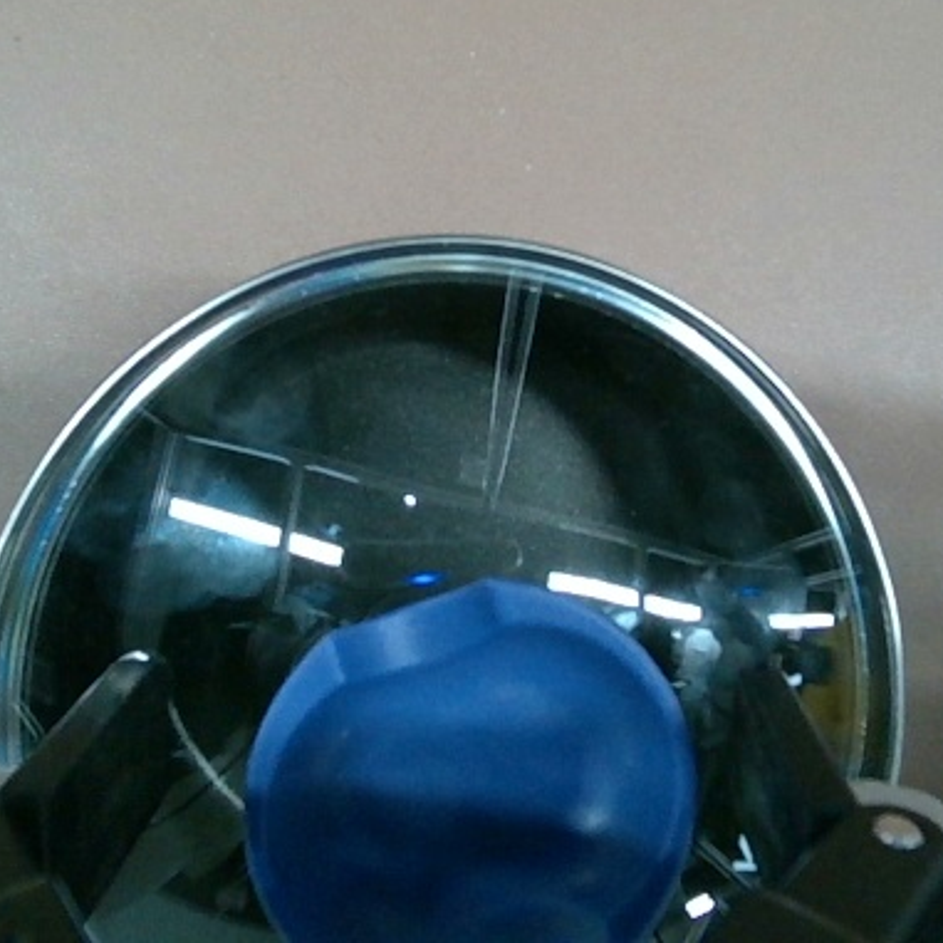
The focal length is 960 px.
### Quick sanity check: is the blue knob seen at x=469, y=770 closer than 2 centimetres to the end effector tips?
no

